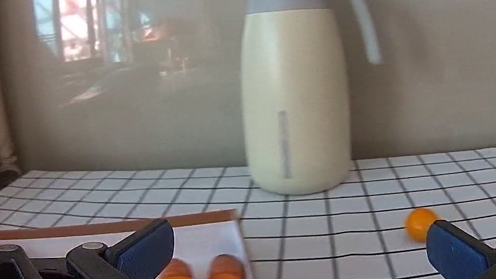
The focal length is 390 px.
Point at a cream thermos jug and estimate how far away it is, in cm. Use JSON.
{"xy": [294, 77], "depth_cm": 42.9}
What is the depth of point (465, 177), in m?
0.47
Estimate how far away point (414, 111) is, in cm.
58.1
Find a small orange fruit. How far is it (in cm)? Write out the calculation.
Position in the image: (414, 228)
Opposite edges: (411, 237), (427, 208)
Span in pixels = √((427 − 411)² + (237 − 208)²) = 33 px
Real span ≈ 3.1 cm
Distance = focal length × real span / span in pixels = 390 × 3.1 / 33 = 36.6 cm
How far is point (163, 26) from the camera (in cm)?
55.7
